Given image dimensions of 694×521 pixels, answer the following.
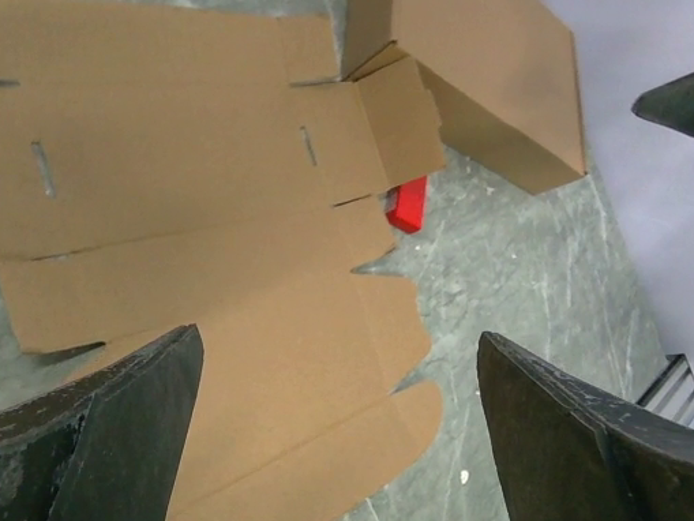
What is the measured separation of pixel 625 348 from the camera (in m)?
0.62

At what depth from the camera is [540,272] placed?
1.782 feet

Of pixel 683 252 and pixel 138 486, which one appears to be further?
pixel 683 252

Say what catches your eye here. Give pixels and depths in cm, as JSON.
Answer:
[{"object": "counter", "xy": [509, 293], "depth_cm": 49.9}]

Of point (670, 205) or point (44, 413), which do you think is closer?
point (44, 413)

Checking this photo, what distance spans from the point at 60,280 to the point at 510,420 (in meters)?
0.23

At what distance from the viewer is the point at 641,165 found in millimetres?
693

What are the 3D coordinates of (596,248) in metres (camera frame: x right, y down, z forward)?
(0.297, -0.014, 0.635)

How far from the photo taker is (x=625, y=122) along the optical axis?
2.276 ft

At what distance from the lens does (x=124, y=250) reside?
0.944 ft

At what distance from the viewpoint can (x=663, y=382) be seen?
66.2 centimetres

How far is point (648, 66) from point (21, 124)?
27.12 inches

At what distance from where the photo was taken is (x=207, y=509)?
28.0cm

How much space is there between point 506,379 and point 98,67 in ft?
0.95

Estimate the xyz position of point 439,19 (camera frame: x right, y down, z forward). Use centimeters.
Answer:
(7.4, -19.1, 42.7)

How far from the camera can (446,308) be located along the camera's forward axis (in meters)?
0.44

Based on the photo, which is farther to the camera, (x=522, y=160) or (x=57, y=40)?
(x=522, y=160)

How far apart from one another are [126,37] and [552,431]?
0.33m
